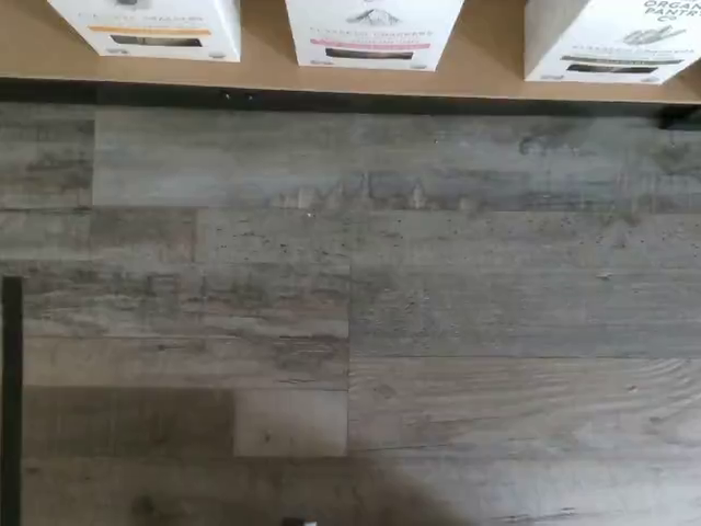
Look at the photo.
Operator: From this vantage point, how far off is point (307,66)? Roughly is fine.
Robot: about 23 in
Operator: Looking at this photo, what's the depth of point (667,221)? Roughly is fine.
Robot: about 26 in
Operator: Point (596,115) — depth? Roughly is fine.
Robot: about 25 in
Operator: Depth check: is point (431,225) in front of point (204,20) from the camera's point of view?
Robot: no
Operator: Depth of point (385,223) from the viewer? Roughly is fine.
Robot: about 25 in
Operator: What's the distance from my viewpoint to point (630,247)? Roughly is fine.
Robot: about 25 in
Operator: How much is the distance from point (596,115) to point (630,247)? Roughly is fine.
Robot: about 5 in
